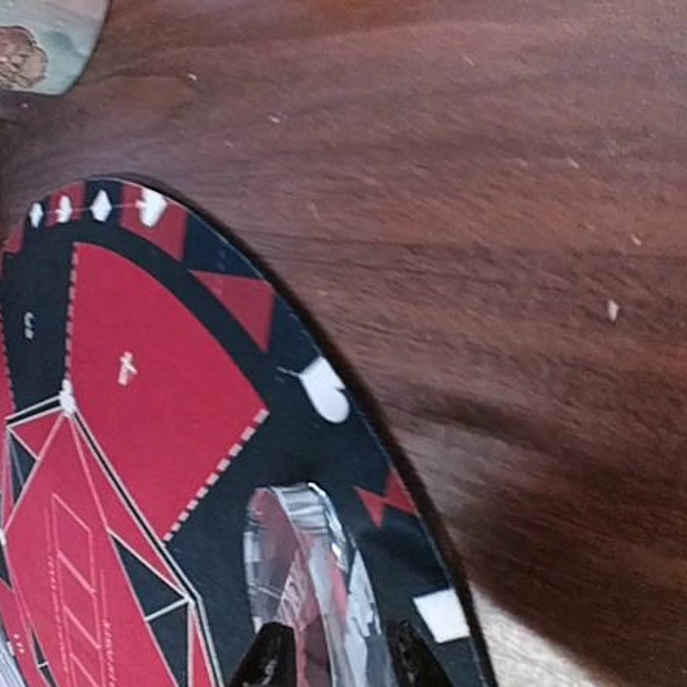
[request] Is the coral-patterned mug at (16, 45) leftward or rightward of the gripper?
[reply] Left.
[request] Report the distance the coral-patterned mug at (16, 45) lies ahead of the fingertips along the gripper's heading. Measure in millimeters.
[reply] About 160mm.
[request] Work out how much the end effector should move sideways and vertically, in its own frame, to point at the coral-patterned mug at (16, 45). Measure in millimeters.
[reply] Left by 145mm / up by 151mm.
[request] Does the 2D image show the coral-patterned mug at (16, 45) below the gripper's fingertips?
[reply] No.
